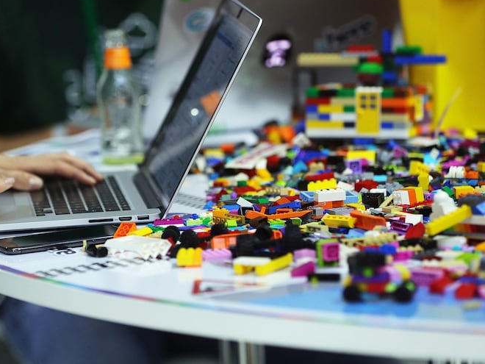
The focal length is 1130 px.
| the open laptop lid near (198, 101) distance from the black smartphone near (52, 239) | 0.3 m |
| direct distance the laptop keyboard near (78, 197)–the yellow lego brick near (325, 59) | 0.4 m |
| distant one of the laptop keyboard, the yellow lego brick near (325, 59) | The yellow lego brick |
